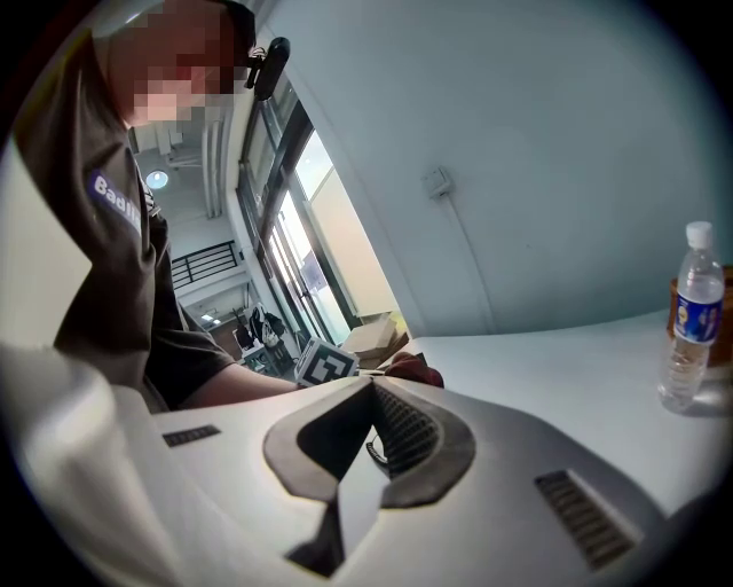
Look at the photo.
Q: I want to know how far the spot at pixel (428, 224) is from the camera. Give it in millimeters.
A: around 563 millimeters
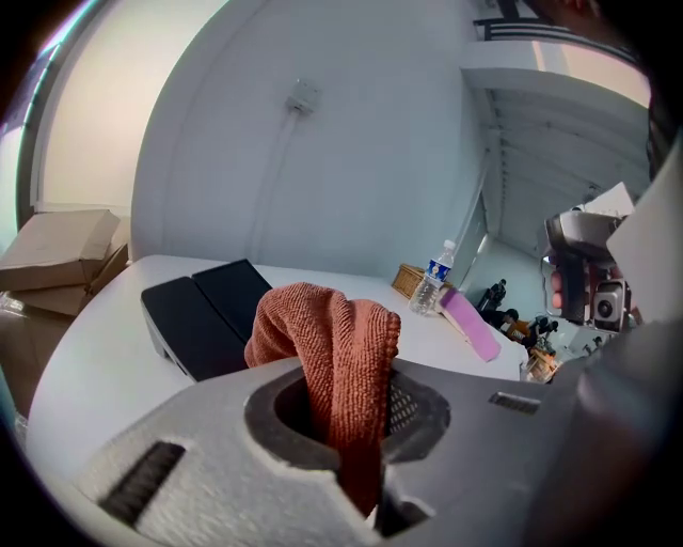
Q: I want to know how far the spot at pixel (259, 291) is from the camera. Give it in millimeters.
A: around 164 millimeters
